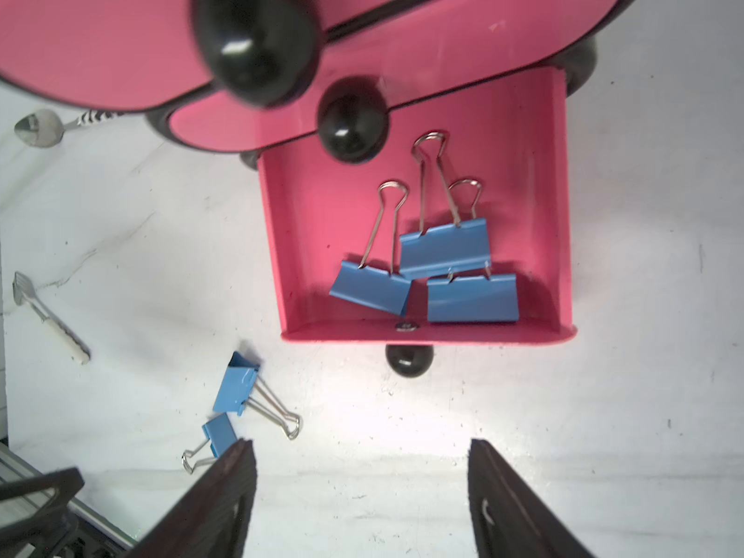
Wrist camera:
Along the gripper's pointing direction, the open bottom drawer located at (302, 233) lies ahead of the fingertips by 6.0 inches.
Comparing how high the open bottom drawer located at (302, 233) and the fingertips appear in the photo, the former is higher.
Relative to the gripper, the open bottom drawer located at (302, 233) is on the left.
